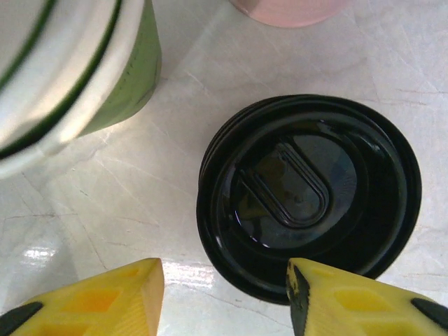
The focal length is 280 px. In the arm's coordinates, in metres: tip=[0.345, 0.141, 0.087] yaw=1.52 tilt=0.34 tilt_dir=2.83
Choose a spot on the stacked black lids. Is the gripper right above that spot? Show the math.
Stacked black lids: at (308, 197)
Going straight down, the gripper lands at: (220, 244)
Offset right in the image: about 0.043 m
Offset up in the image: about 0.015 m
Image right, in the arm's axes = (cos(yaw), sin(yaw)) = (cos(1.52), sin(1.52)) = (0.051, 0.999)
Image up, in the arm's axes = (-sin(yaw), cos(yaw)) = (-0.999, 0.051)
Move = offset right * image right + offset up * image up = 0.043 * (0.051, 0.999) + 0.015 * (-0.999, 0.051) = (-0.013, 0.044) m
Goal = tip + move = (0.345, 0.141) + (-0.013, 0.044) = (0.332, 0.185) m
Length of the move = sqrt((-0.013)^2 + 0.044^2) = 0.046 m
Lined up (within 0.02 m)? 0.046 >= 0.02, so no
